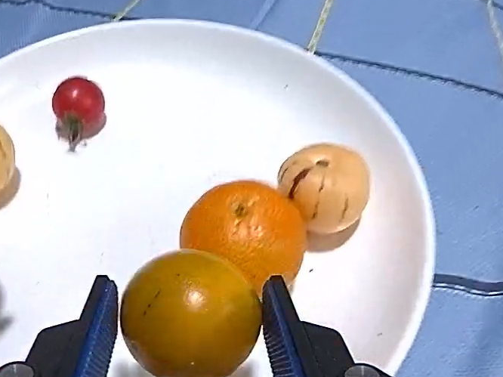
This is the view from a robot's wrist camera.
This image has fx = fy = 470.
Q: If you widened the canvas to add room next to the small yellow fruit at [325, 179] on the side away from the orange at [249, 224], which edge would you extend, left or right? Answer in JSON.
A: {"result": "right"}
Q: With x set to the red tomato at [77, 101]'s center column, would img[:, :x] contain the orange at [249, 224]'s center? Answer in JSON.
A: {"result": "no"}
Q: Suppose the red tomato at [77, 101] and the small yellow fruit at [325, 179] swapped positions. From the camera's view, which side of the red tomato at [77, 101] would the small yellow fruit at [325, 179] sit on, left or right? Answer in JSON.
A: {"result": "left"}
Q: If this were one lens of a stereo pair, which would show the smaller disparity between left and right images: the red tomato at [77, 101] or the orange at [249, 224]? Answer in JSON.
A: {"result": "the red tomato"}
